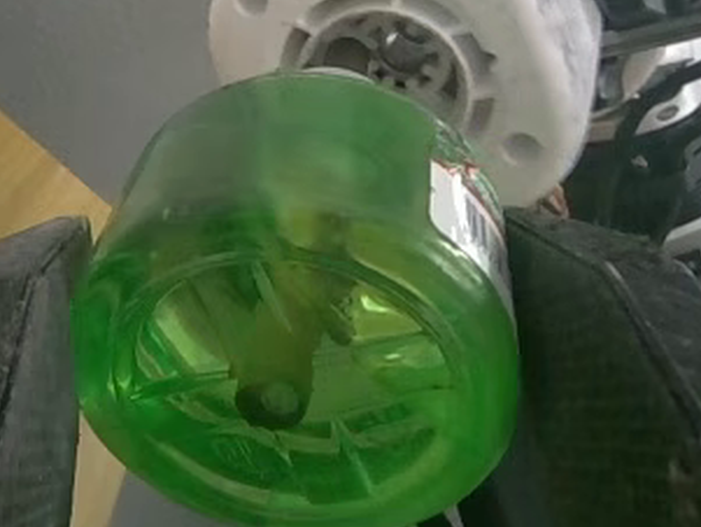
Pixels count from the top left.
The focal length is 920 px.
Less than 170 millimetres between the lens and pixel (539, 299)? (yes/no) yes
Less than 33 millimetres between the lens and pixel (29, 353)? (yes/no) no
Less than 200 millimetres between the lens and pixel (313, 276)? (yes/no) yes
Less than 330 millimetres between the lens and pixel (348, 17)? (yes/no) yes
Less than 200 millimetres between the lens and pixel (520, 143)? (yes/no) yes
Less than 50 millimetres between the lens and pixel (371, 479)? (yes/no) no
